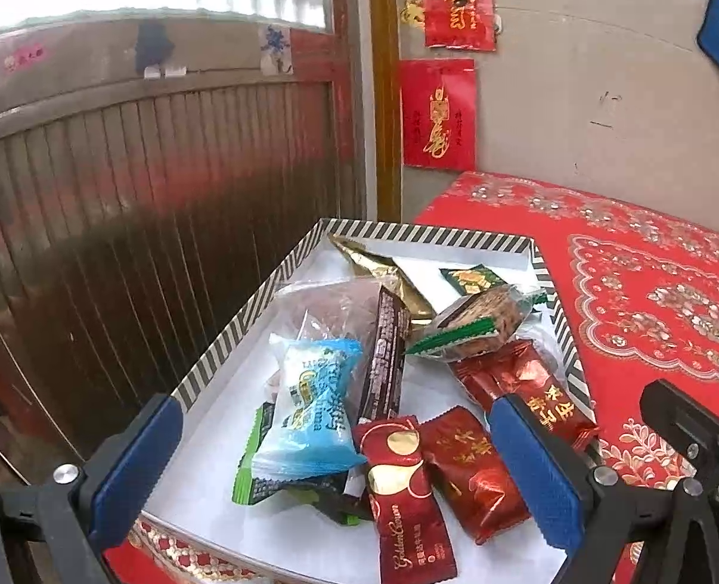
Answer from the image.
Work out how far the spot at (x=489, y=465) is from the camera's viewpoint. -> Around 15.2 cm
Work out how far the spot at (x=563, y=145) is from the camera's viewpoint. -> Around 65.4 cm
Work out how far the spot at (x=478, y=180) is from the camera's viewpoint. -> Around 68.2 cm
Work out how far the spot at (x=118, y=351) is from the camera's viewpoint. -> Around 33.8 cm
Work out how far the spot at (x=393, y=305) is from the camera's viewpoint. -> Around 23.9 cm
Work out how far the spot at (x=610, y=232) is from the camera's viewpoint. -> Around 47.2 cm
